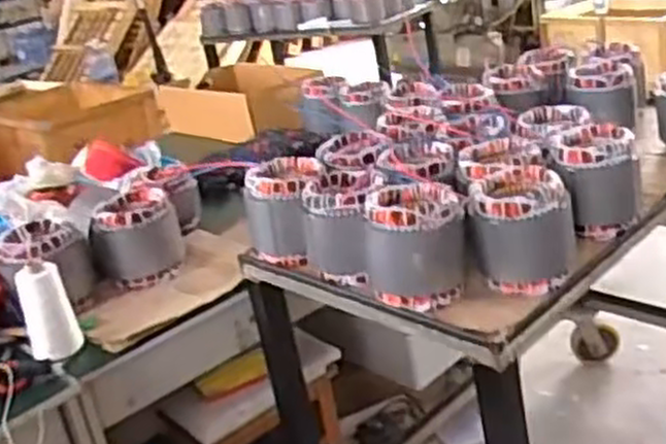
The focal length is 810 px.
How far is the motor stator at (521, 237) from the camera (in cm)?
128.8
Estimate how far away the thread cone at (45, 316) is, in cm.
139.1
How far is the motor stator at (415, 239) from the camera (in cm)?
128.5
